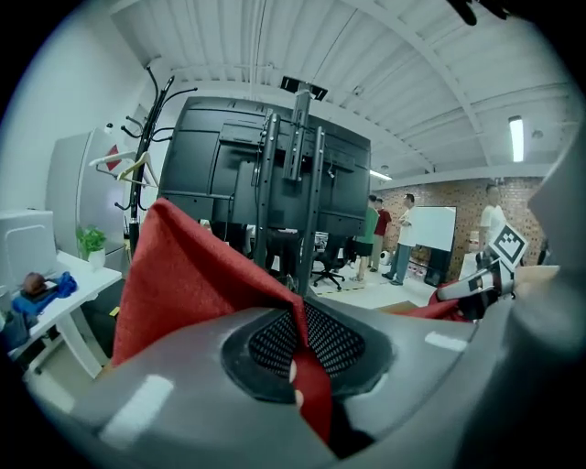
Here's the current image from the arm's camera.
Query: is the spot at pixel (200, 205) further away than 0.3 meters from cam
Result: Yes.
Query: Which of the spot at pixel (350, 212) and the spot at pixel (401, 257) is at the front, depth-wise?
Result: Between the spot at pixel (401, 257) and the spot at pixel (350, 212), the nearer to the camera turns out to be the spot at pixel (350, 212).
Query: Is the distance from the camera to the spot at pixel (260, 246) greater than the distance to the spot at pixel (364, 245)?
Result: No.
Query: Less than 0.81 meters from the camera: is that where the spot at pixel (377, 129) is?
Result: No.
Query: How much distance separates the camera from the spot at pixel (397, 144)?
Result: From the lens, the spot at pixel (397, 144) is about 2.14 meters away.
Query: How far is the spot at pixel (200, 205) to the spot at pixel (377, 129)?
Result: In the real scene, the spot at pixel (200, 205) and the spot at pixel (377, 129) are separated by 2.90 meters, point to point.
